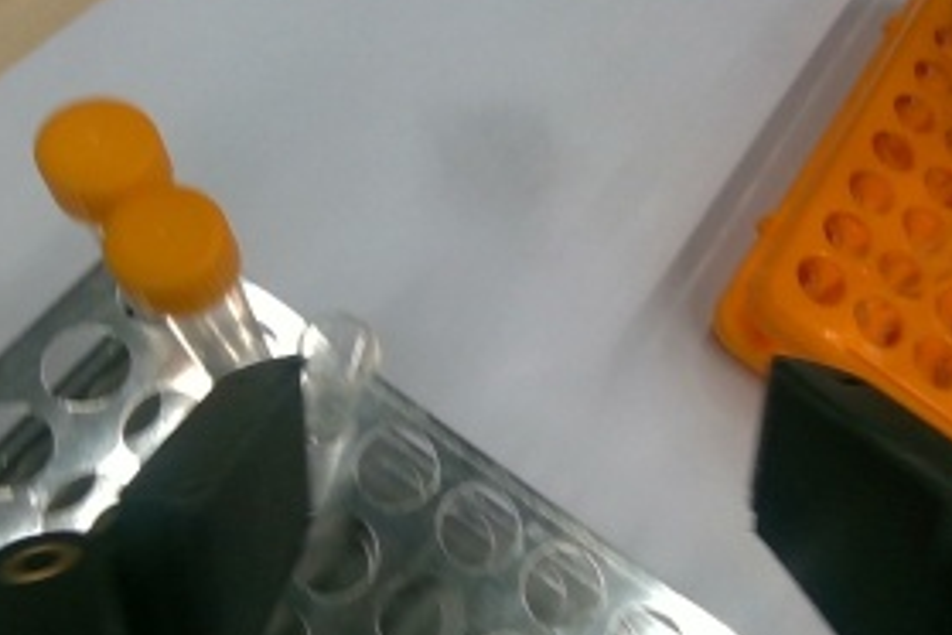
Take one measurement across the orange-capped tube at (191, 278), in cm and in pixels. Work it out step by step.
Physical span ≈ 1.9 cm
Edge pixels: (133, 301), (238, 260)
Span in pixels = √((238 - 133)² + (301 - 260)²) = 113 px
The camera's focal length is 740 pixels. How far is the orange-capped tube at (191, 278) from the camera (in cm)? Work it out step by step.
Depth = focal length · physical span / span in pixels = 740 · 1.9 / 113 = 12.4 cm
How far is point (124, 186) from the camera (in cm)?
12.4
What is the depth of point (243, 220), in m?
0.265
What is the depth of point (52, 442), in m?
0.159
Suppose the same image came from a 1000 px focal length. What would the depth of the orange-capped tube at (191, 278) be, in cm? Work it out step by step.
Depth = focal length · physical span / span in pixels = 1000 · 1.9 / 113 = 16.8 cm
